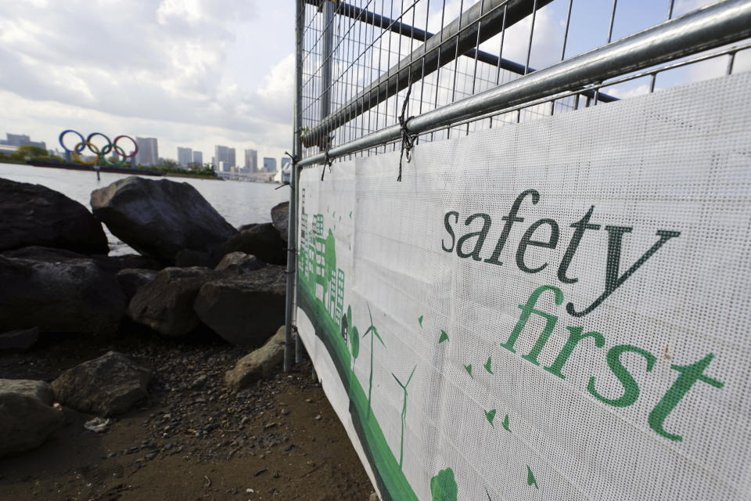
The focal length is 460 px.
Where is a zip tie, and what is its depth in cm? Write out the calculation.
Location: (404, 132)
Edges: (400, 181), (410, 78)
Size in the image = √((410 − 400)² + (181 − 78)²) = 103 px
True size ≈ 18.3 cm
Depth = focal length × true size / size in the image = 460 × 18.3 / 103 = 81.7 cm
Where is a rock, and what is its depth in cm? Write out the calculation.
Location: (159, 217)
Edges: (92, 200), (233, 234)
Size in the image = √((233 − 92)² + (234 − 200)²) = 145 px
True size ≈ 97.4 cm
Depth = focal length × true size / size in the image = 460 × 97.4 / 145 = 309.0 cm
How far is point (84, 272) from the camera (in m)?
2.052
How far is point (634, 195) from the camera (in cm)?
49.9
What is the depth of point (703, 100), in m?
0.465
